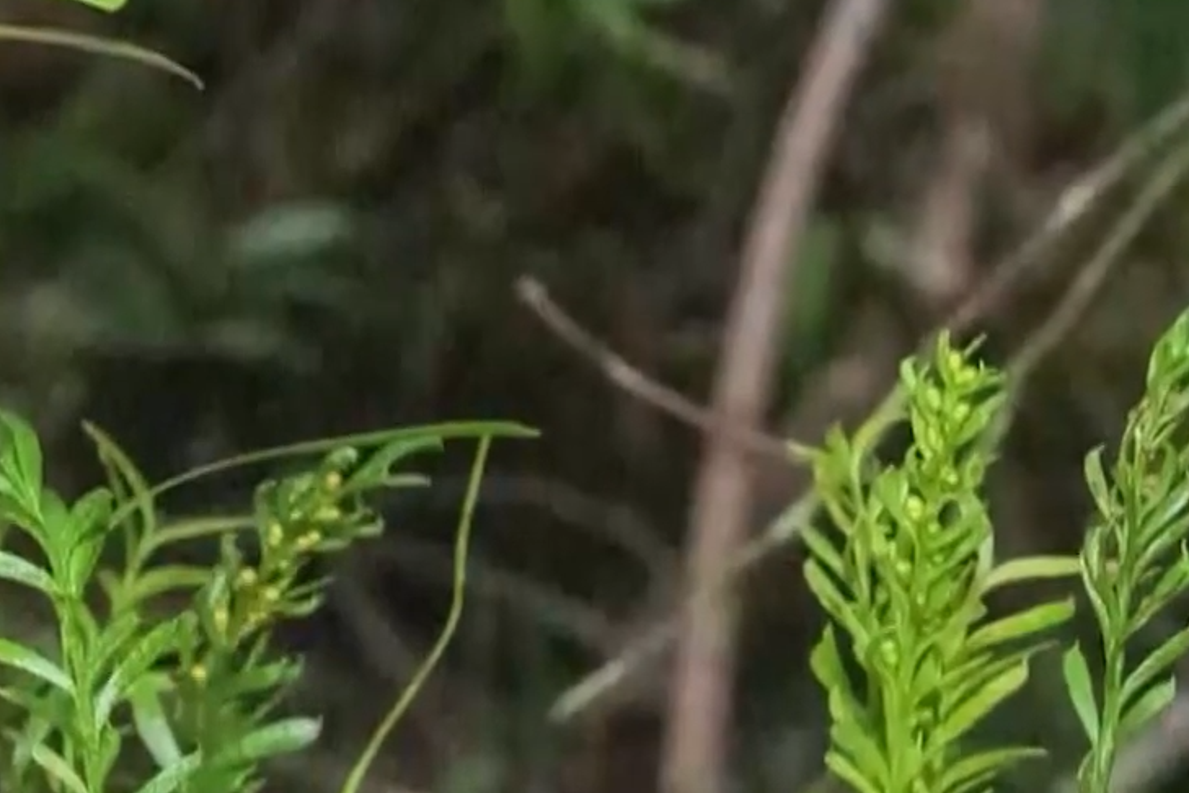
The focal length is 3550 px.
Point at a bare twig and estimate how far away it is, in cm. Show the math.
Pixel: (641, 376)
Opposite edges: (516, 296), (798, 464)
Size in pixels = √((798 - 516)² + (464 - 296)²) = 328 px
Actual size ≈ 6.1 cm
Distance = focal length × actual size / size in pixels = 3550 × 6.1 / 328 = 66.0 cm
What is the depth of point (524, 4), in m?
0.738
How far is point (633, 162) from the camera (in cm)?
75.0
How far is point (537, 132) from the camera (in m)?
0.746
